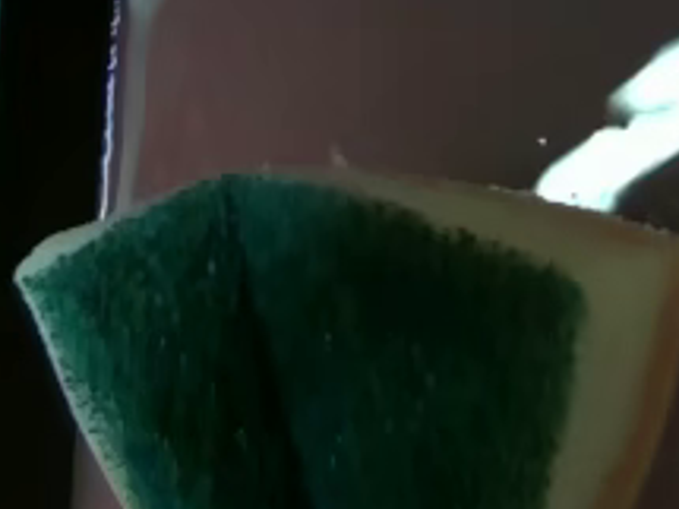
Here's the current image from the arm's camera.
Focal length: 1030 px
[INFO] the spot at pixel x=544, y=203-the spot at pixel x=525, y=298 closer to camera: The spot at pixel x=525, y=298
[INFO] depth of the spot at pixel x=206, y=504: 3 inches
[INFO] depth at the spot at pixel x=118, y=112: 9 inches
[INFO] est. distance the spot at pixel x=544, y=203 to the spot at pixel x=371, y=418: 5 inches
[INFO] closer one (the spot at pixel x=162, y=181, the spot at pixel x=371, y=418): The spot at pixel x=371, y=418
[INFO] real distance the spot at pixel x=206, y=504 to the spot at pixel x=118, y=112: 6 inches
